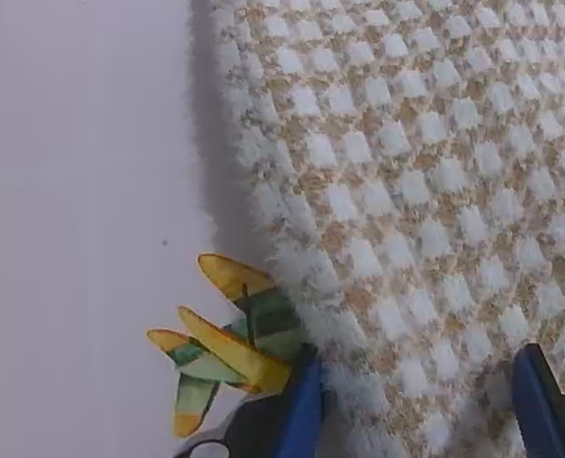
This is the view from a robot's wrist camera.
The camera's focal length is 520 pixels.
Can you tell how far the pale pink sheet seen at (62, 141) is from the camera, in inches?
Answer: I'd estimate 5.5 in.
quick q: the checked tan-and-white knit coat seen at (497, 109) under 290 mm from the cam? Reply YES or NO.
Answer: YES
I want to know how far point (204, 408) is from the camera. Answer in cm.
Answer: 11.5 cm from the camera.
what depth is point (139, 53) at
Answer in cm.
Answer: Point (139, 53) sits about 15.2 cm away.
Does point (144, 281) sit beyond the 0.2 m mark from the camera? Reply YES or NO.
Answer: NO
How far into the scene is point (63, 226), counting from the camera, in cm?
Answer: About 13.1 cm.
